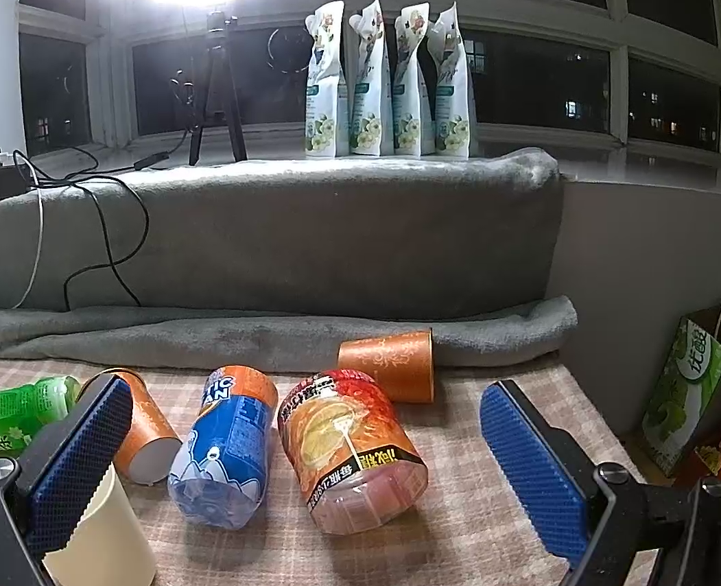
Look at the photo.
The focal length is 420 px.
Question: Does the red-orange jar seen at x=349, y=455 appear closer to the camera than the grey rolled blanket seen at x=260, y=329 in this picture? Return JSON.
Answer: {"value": true}

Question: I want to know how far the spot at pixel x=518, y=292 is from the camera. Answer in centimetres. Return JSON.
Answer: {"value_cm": 48.0}

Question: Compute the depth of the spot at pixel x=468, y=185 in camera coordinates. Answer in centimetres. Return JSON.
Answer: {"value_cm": 42.1}

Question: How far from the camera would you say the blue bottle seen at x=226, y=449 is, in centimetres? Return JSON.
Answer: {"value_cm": 25.1}

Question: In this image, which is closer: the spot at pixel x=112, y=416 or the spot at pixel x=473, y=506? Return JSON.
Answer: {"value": "spot at pixel x=112, y=416"}

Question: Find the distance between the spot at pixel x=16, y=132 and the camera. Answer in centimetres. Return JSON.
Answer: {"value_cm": 58.1}

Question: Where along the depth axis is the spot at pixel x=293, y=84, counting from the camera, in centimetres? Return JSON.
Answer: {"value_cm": 107.5}

